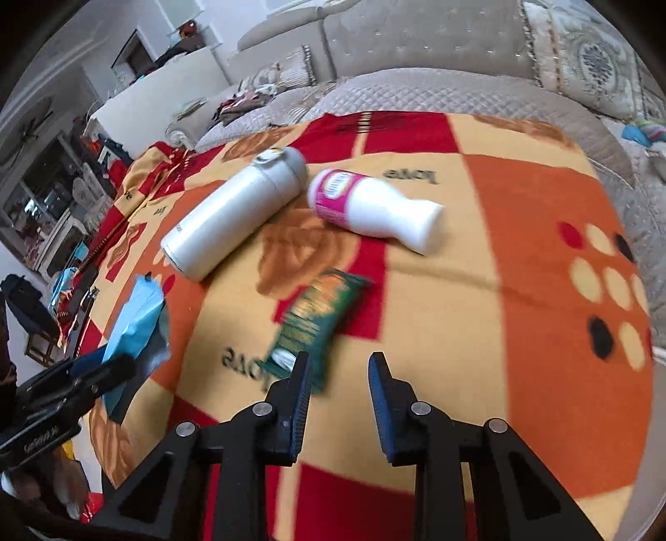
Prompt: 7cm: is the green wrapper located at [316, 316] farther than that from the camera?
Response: Yes.

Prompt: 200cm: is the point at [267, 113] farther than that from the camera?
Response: No.

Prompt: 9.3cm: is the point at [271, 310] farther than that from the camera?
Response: Yes.

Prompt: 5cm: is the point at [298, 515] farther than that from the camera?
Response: Yes.

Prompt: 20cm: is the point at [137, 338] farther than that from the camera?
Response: No.

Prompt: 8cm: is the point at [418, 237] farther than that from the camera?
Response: Yes.

